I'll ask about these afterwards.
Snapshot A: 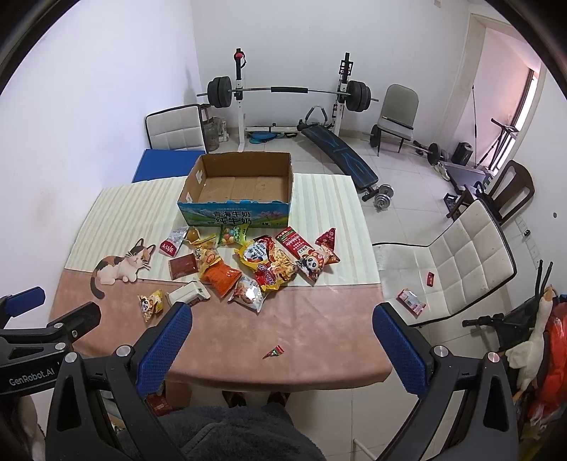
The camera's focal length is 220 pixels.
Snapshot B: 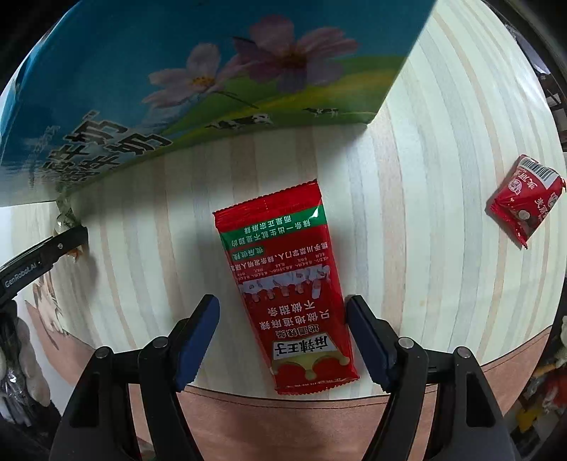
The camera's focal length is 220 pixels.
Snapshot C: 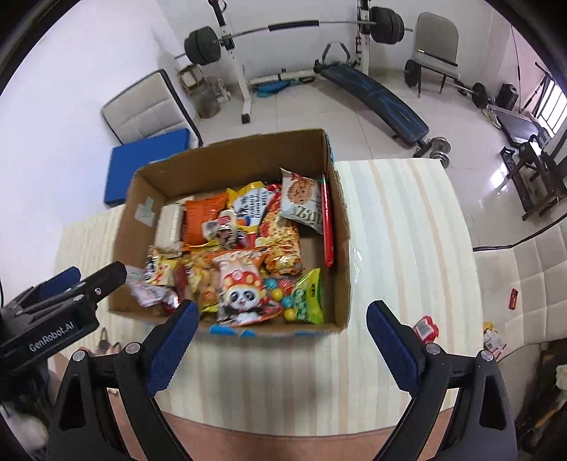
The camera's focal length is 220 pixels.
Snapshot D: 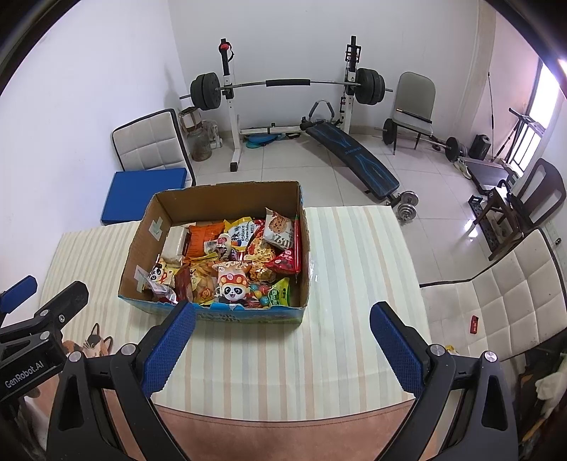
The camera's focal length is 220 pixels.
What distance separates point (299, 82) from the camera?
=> approximately 1.312 m
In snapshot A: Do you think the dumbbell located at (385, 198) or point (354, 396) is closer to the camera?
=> point (354, 396)
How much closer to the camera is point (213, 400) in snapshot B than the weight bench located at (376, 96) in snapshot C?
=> 1.003 m
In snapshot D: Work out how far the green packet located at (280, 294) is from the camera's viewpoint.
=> approximately 0.369 m
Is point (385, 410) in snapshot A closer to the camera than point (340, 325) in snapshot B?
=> no
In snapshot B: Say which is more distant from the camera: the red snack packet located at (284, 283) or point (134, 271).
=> point (134, 271)
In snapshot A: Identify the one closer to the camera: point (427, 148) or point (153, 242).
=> point (153, 242)
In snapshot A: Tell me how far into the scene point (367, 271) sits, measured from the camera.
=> approximately 0.628 m
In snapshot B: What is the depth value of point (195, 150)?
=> approximately 0.111 m
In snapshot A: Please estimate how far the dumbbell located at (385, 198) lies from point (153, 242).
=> approximately 1.731 m
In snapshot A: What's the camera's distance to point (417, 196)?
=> approximately 1.936 m
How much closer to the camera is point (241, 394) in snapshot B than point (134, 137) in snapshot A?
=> 0.912 m
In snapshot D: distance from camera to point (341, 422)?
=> approximately 0.268 m
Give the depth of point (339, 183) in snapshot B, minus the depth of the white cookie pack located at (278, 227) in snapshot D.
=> -0.326 m
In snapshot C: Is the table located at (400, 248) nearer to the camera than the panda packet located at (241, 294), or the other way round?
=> the panda packet
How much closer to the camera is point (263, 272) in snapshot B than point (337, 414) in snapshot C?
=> 0.132 m
